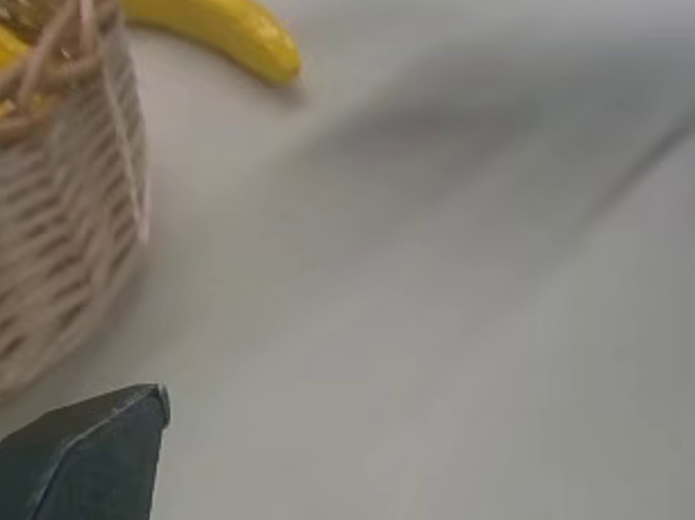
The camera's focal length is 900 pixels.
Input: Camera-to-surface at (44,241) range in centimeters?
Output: 24.8 cm
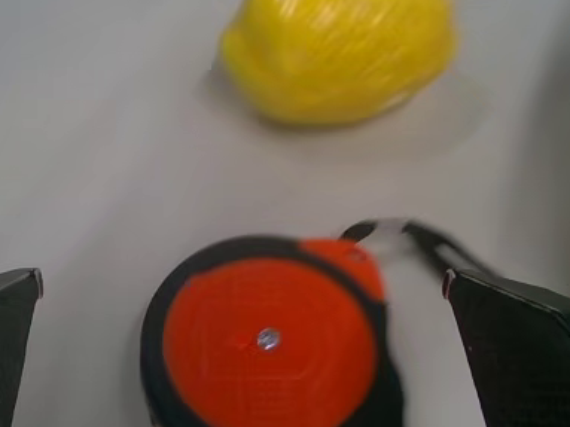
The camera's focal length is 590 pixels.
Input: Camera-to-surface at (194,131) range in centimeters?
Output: 20.5 cm
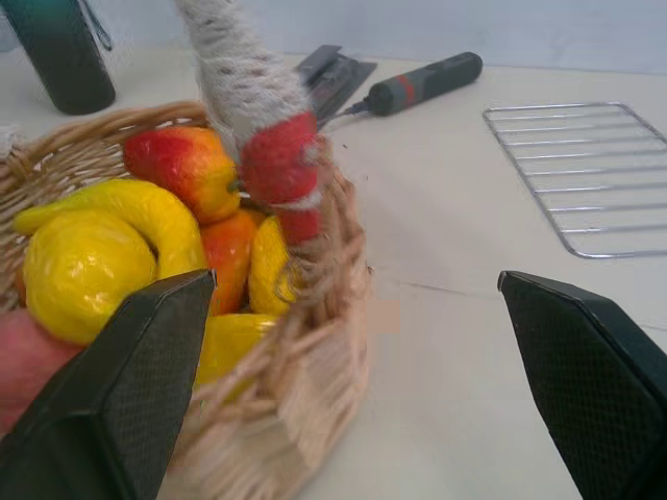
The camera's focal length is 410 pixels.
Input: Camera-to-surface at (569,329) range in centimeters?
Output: 7.3 cm
